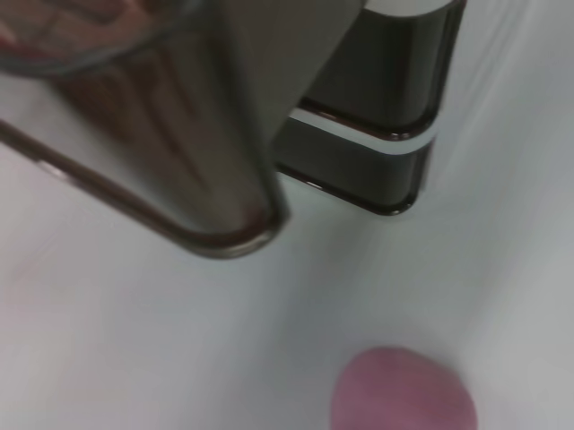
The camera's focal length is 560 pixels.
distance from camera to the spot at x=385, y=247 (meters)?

0.328m

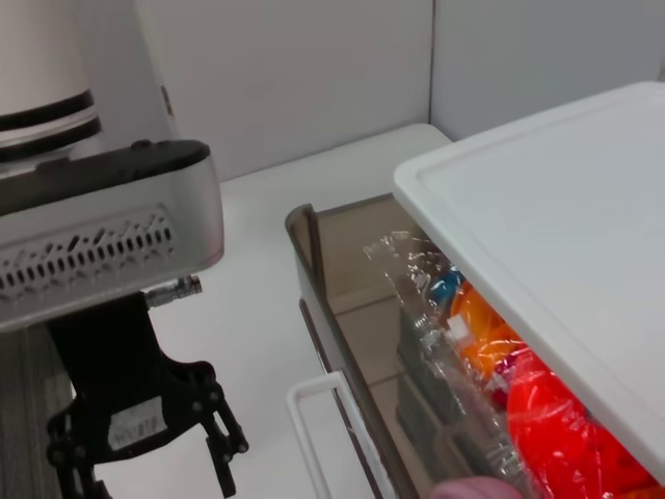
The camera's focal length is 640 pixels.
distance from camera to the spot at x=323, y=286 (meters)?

0.453m

